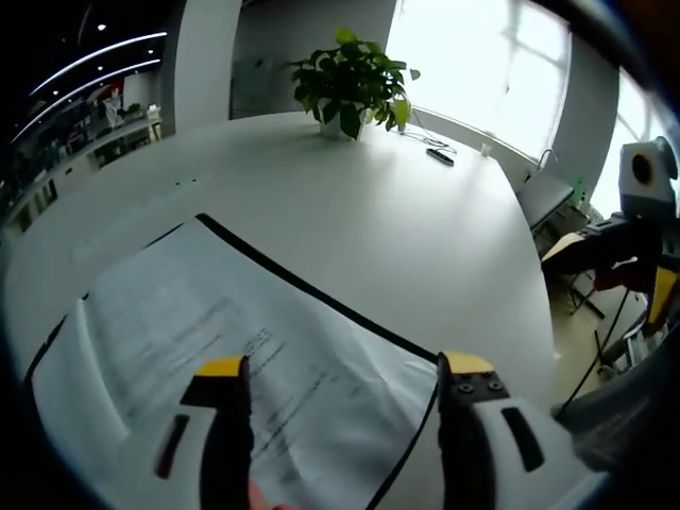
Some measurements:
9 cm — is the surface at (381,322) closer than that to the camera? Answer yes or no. no
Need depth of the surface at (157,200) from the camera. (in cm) 26.2
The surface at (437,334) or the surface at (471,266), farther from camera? surface at (471,266)
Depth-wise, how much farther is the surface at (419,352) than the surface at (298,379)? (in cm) 3.7
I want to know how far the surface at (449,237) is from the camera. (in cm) 29.3
